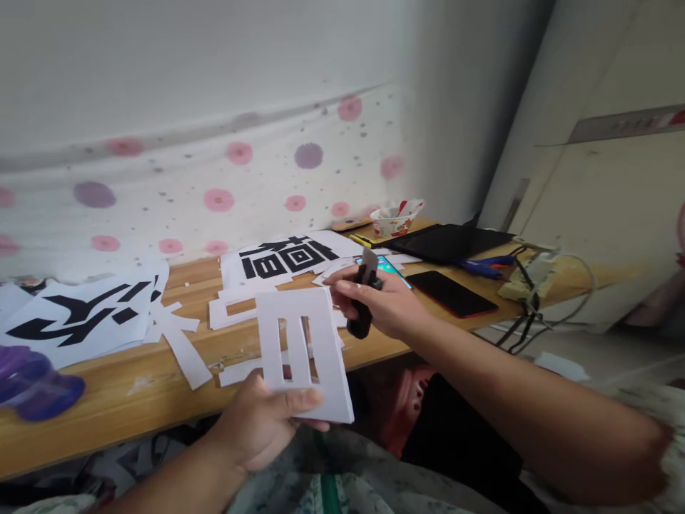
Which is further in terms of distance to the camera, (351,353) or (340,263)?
(340,263)

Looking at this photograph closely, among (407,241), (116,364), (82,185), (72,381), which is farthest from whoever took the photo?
(407,241)

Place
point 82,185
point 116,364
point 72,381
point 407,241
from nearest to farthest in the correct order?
point 72,381 → point 116,364 → point 82,185 → point 407,241

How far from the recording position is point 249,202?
0.66 m

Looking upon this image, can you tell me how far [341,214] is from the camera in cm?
84.8

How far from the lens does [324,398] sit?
19.0 centimetres

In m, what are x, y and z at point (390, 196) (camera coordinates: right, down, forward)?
(0.159, -0.288, 0.877)

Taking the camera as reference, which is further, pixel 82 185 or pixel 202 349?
pixel 82 185

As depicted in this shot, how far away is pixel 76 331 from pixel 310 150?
0.86 m

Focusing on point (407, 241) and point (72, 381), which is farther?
point (407, 241)

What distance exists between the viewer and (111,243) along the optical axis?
52.4 centimetres

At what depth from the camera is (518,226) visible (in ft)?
2.99

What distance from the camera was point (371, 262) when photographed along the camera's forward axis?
0.732 feet

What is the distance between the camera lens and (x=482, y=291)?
492 millimetres

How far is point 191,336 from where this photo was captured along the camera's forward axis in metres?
0.38

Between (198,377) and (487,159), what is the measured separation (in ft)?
4.18

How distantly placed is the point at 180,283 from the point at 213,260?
14.9cm

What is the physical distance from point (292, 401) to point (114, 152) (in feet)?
2.33

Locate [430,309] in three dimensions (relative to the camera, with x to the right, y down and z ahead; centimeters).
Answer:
(15.0, 12.4, 45.4)

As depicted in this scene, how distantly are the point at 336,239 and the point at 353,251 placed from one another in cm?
10.9

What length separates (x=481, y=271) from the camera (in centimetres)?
51.8

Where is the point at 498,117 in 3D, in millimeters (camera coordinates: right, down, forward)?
(519, -643, 940)

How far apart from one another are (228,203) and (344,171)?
0.40m
